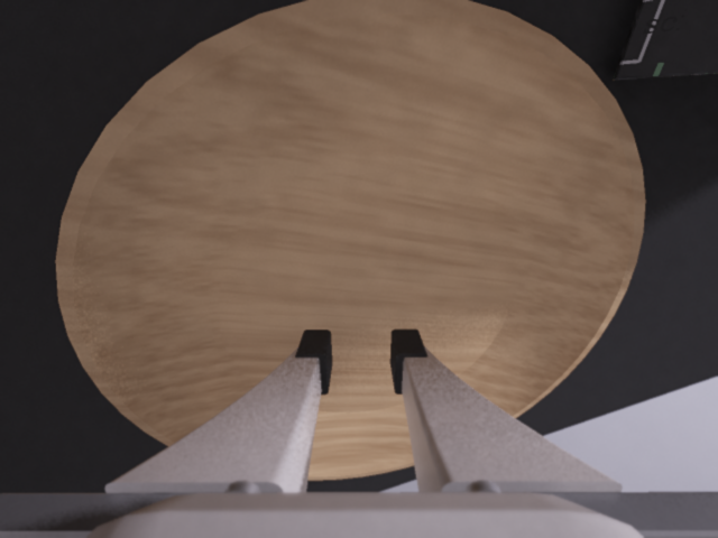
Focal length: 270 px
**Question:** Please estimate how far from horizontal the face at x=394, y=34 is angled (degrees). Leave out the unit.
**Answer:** 33

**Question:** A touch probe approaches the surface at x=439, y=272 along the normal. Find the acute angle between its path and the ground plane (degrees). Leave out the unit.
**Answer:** 90

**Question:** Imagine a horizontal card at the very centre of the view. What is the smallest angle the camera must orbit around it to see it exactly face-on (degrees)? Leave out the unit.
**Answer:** 32

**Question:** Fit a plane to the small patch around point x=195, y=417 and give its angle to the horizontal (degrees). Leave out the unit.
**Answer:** 24

